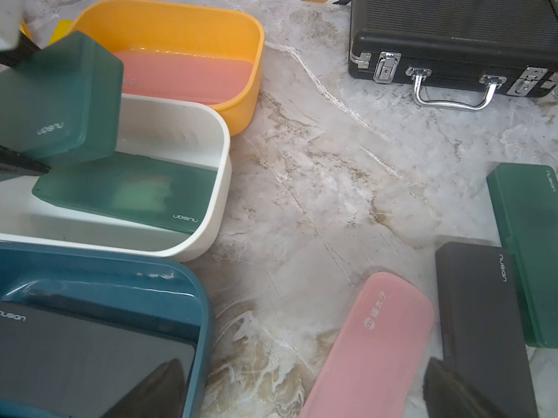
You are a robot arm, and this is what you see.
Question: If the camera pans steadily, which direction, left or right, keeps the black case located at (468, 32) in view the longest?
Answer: Right.

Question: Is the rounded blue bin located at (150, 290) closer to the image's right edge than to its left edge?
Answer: No.

